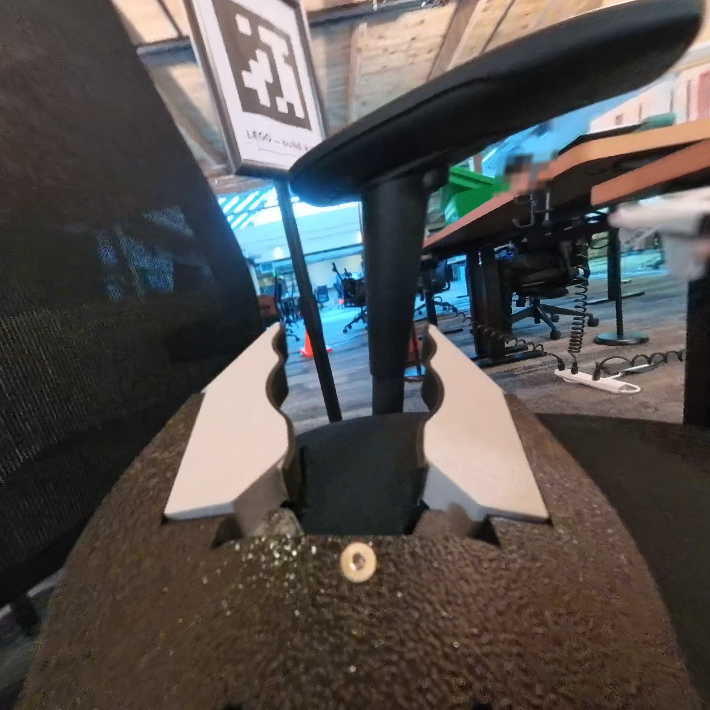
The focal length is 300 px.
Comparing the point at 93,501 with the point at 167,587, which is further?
the point at 93,501

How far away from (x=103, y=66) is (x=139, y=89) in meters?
0.02

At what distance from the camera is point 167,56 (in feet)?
9.32

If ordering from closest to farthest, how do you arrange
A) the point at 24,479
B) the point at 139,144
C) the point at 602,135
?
the point at 24,479 < the point at 139,144 < the point at 602,135

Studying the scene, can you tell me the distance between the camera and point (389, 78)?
4.34 metres

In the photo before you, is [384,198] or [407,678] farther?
[384,198]

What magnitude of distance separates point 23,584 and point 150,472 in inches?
7.41

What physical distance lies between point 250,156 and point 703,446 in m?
0.57

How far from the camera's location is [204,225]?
10.76 inches

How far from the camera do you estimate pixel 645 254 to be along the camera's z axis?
417.6 cm

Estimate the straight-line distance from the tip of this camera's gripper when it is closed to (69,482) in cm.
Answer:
19.0

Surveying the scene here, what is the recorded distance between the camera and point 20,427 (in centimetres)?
15.9

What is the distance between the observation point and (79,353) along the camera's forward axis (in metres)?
0.18

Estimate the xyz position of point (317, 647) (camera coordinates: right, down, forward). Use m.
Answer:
(-0.005, 0.040, 0.041)

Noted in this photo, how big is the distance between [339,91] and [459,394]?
5786 millimetres

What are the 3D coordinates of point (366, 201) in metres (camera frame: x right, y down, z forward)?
(0.009, -0.124, 0.240)

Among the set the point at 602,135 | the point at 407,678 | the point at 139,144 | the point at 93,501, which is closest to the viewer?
the point at 407,678

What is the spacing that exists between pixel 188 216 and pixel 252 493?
0.912 feet

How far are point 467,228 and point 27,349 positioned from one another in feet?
4.01

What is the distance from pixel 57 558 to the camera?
0.17m

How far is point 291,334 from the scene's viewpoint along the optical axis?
4780 millimetres

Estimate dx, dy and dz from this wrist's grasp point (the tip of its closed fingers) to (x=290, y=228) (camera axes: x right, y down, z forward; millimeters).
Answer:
(-117, -212, 383)

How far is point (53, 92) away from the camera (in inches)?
7.83

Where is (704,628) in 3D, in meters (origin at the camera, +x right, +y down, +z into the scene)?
(0.111, 0.087, 0.095)

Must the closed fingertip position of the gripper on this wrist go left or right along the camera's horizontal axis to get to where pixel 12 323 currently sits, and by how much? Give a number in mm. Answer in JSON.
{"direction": "left", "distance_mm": 188}

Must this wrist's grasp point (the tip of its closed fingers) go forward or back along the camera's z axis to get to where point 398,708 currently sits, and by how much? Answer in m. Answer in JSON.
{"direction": "back", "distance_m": 0.116}

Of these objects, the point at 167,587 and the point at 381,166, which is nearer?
the point at 167,587
